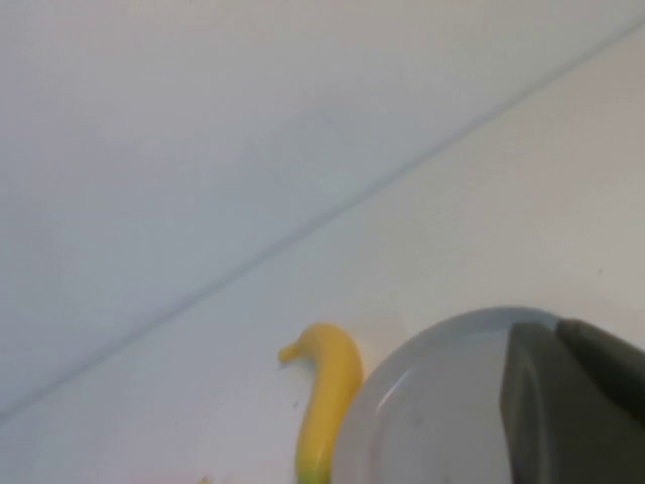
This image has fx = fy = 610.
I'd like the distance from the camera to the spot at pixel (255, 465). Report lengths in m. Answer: About 0.509 metres.
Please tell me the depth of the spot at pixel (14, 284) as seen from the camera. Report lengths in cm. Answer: About 80.0 centimetres.
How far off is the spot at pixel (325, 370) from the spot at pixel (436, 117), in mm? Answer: About 383 millimetres.
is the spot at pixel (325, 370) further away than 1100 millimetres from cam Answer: No.
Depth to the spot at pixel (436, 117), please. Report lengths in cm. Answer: About 74.7 centimetres.
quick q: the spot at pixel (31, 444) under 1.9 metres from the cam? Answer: Yes.
